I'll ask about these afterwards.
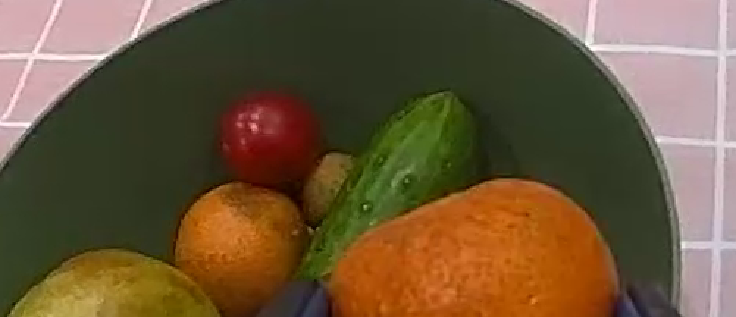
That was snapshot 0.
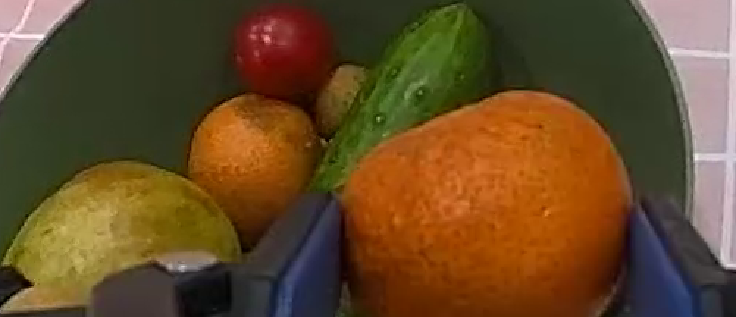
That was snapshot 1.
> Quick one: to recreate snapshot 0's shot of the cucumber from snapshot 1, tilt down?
no
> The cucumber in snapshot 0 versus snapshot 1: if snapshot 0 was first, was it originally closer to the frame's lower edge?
yes
